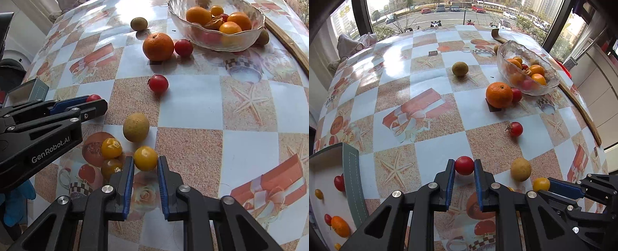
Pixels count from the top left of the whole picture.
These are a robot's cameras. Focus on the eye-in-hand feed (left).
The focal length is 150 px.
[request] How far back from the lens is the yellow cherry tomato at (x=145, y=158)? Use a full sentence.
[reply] Relative to the camera, the yellow cherry tomato at (x=145, y=158) sits at a depth of 122 mm.
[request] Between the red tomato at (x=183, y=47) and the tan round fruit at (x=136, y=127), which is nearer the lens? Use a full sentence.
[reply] For the tan round fruit at (x=136, y=127) versus the red tomato at (x=183, y=47), closer to the camera is the tan round fruit.
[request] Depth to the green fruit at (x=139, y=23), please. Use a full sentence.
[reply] The distance from the camera to the green fruit at (x=139, y=23) comes out to 190 mm.
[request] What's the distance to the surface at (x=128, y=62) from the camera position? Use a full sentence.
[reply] Measured from the camera, the surface at (x=128, y=62) is 189 mm away.
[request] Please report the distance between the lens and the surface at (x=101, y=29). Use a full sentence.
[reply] In this image, the depth of the surface at (x=101, y=29) is roughly 245 mm.
